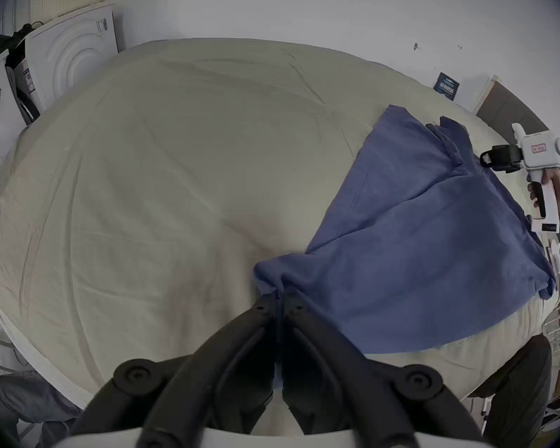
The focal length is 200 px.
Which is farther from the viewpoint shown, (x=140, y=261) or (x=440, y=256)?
(x=440, y=256)

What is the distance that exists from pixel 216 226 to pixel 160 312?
7.9 cm

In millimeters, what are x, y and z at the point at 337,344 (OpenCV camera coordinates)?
(22, 47, 67)

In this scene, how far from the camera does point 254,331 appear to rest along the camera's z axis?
77mm

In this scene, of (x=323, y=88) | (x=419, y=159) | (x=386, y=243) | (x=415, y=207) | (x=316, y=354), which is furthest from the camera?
(x=323, y=88)

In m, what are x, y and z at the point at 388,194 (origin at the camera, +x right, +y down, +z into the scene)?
(0.117, -0.031, 0.194)

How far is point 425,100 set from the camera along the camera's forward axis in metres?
0.466

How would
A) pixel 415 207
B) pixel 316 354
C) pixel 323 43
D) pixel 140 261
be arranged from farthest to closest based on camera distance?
1. pixel 323 43
2. pixel 415 207
3. pixel 140 261
4. pixel 316 354

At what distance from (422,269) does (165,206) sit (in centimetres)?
24.9

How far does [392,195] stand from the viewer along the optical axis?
0.194 metres

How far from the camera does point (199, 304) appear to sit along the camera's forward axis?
125 mm

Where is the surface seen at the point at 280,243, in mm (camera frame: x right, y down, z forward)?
(1, 16, 155)

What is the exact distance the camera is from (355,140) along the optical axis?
0.232 m

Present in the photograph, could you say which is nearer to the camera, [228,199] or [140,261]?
[140,261]

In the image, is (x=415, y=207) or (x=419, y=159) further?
(x=419, y=159)

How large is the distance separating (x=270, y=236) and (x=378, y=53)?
3.661 ft

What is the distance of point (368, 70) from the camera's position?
1.694ft

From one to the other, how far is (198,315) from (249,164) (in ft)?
0.467

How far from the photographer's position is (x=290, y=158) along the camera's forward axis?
7.90 inches

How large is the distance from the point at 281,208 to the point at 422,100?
0.667 meters

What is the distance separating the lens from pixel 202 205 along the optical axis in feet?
0.530

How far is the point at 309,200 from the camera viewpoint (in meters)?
0.178

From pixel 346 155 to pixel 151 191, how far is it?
0.694 feet
